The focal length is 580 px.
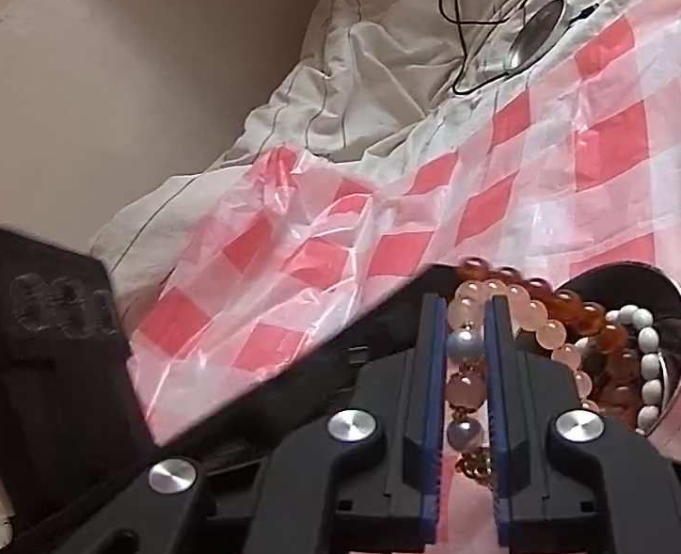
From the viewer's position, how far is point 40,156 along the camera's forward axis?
803 millimetres

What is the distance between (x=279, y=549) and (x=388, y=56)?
30.45 inches

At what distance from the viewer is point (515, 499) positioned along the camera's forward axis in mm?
70

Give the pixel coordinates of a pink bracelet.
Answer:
(534, 312)

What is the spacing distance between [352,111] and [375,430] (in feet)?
2.332

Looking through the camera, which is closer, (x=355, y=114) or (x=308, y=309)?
(x=308, y=309)

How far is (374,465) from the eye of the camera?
80 millimetres

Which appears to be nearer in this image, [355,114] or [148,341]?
[148,341]

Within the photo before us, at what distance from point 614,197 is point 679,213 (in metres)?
0.053

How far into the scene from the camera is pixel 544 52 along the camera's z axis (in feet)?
1.689

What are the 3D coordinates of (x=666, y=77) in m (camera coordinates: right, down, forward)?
(0.205, -0.123, 0.309)

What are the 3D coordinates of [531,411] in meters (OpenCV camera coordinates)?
(0.028, 0.021, 0.084)

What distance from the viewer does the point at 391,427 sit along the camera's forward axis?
0.086 meters

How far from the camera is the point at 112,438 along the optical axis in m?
0.170

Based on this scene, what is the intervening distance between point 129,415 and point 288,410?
0.083 meters

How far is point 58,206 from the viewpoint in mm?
809

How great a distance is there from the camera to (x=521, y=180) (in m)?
0.395

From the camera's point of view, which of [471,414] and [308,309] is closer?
[471,414]

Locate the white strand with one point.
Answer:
[646,354]
